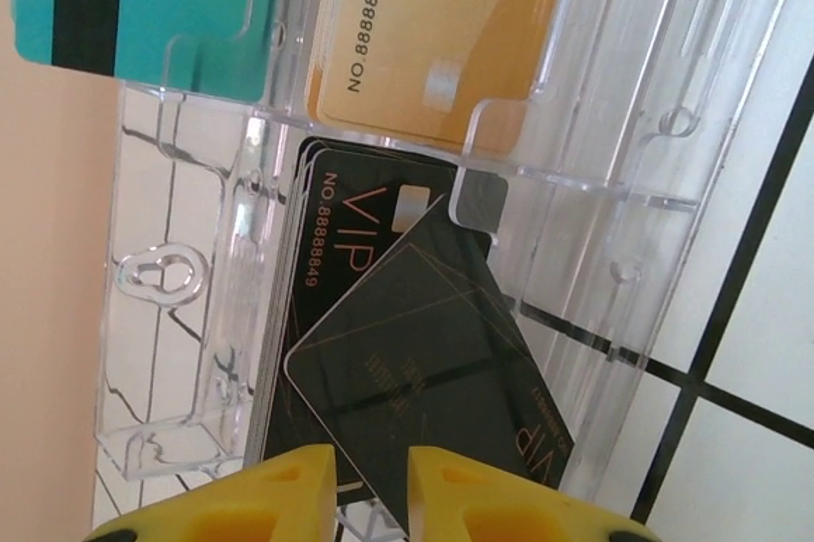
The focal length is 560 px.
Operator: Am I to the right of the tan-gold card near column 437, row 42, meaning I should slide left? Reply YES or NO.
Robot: NO
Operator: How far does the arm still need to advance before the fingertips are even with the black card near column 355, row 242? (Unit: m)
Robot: 0.043
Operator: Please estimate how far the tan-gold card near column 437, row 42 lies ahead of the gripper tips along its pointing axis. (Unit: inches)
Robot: 2.2
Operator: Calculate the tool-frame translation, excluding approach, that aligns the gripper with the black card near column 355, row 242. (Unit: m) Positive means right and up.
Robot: (-0.003, 0.024)
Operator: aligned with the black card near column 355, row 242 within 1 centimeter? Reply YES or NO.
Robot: NO
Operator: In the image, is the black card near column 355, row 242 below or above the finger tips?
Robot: above
